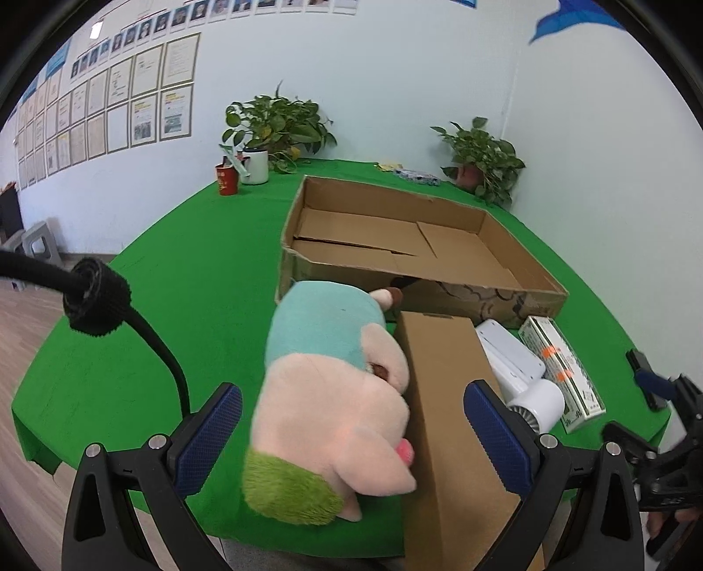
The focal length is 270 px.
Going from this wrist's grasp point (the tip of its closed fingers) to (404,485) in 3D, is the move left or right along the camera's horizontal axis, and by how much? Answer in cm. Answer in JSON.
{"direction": "right", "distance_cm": 2.9}

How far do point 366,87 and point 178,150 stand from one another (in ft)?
3.674

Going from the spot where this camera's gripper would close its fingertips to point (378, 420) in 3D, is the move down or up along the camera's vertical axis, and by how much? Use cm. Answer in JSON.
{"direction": "down", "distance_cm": 3.8}

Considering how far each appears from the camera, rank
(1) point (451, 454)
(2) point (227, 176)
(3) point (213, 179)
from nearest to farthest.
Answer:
(1) point (451, 454) → (2) point (227, 176) → (3) point (213, 179)

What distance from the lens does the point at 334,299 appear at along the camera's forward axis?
0.710ft

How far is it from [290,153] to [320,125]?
236 millimetres

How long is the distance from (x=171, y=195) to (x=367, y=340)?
68.74 inches

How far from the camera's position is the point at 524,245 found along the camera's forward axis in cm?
79.0

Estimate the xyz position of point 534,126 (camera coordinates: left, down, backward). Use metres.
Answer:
(-0.897, -0.852, -0.870)

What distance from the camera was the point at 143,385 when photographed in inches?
8.44

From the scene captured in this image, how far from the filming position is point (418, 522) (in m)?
0.142

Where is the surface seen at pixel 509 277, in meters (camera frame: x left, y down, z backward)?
(-0.351, -0.050, -0.521)

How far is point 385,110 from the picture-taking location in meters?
1.140

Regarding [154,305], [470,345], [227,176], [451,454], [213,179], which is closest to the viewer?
[451,454]

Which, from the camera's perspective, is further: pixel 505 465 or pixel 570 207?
pixel 570 207

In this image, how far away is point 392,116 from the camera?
45.65 inches

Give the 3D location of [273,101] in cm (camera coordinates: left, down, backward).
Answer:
(38.8, -97.3, -100.3)

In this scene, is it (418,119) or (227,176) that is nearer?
(227,176)

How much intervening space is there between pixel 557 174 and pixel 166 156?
2.065m

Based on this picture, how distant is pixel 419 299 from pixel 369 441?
230 millimetres

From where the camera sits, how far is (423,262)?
0.499m

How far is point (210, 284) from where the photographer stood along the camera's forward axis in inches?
14.42

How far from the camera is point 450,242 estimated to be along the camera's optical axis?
0.597 m

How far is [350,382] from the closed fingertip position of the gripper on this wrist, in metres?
0.036

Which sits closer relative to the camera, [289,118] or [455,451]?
[455,451]

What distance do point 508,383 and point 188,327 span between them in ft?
1.290

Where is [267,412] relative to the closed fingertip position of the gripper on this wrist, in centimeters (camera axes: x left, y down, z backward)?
(4.9, 3.0, -0.9)
